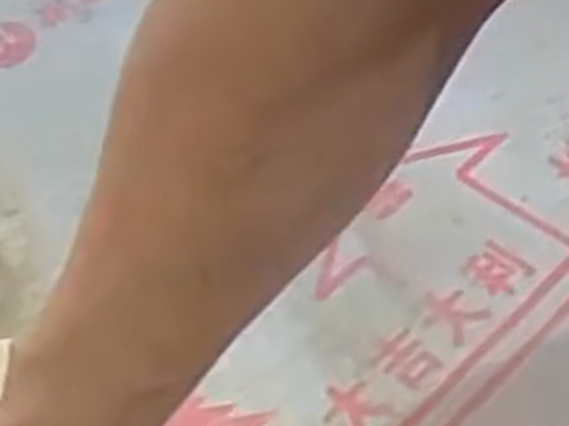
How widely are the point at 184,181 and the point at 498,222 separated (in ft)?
1.351

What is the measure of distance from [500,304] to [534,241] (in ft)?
0.175

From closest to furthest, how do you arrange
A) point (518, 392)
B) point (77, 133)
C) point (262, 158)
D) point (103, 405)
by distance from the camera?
point (262, 158), point (103, 405), point (518, 392), point (77, 133)

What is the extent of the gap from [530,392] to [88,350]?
33.2cm

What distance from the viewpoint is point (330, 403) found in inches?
25.27

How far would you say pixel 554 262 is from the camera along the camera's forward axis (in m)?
0.694

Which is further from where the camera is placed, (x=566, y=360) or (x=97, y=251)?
(x=566, y=360)

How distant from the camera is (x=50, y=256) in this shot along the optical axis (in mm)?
719

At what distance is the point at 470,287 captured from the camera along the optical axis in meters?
0.687

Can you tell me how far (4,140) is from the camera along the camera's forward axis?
30.58 inches

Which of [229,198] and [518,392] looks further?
[518,392]

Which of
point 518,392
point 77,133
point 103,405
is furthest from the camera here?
point 77,133

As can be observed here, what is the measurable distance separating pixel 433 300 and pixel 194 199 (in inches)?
14.22

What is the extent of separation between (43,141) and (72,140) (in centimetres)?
1.9

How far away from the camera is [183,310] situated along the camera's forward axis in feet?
1.243

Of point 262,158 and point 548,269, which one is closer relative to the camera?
point 262,158

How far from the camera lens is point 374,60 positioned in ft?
1.064

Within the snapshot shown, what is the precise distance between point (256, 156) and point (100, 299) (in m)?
0.075

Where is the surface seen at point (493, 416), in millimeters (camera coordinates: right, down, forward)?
(116, 113, 627)

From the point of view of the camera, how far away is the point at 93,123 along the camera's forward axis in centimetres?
79.1

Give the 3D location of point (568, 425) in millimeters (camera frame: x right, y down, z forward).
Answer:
(155, 116, 617)

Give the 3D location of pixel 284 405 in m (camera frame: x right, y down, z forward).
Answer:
(0.000, 0.110, 0.642)

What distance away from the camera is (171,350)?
389mm
